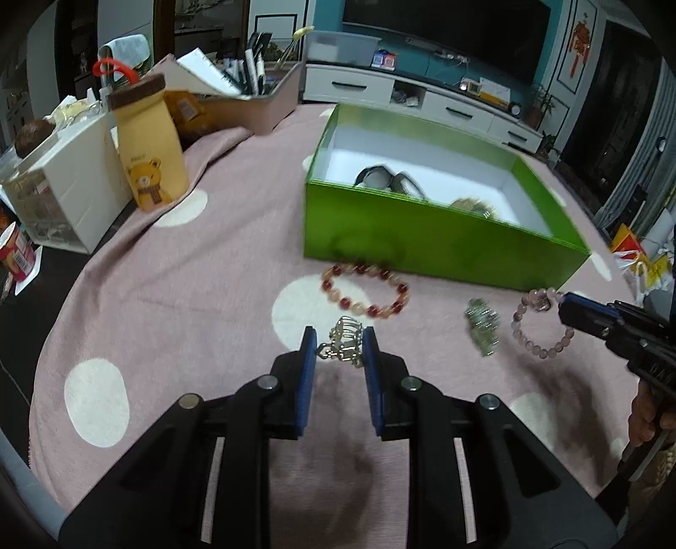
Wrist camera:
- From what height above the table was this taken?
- Approximately 16.3cm.
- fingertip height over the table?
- Approximately 4.0cm.
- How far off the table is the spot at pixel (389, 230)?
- Approximately 4.3cm.
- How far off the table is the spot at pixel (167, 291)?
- Approximately 0.0cm.
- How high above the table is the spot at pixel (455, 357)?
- Approximately 0.0cm.
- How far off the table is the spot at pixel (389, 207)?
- Approximately 6.4cm.
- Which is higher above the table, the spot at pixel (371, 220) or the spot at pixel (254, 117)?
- The spot at pixel (371, 220).
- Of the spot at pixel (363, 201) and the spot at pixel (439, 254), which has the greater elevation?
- The spot at pixel (363, 201).
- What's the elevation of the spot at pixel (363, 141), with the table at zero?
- Approximately 2.1cm.
